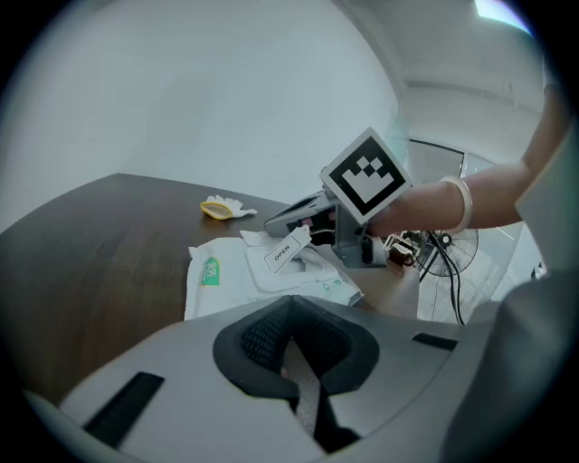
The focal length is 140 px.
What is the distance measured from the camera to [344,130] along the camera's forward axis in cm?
92.2

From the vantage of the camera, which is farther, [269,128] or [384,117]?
[384,117]

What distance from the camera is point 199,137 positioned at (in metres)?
0.469

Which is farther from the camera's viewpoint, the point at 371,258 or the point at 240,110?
the point at 240,110

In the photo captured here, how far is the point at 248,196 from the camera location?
67.3 cm

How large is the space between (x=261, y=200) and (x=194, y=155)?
38.9cm

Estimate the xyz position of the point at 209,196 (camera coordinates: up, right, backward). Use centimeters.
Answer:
(11.6, -27.8, -41.5)

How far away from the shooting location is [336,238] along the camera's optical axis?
144mm

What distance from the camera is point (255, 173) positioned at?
704 mm

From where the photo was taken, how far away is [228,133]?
533 mm

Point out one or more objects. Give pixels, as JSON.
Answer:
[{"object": "lid", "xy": [303, 270]}]

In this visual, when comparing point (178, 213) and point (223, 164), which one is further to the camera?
point (223, 164)

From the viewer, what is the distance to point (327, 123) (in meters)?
0.806

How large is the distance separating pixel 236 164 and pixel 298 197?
48.2 cm

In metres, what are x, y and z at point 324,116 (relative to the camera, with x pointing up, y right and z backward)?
(0.793, 0.225, -0.766)

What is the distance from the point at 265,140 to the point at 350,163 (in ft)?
2.358

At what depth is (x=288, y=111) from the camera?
24.90 inches
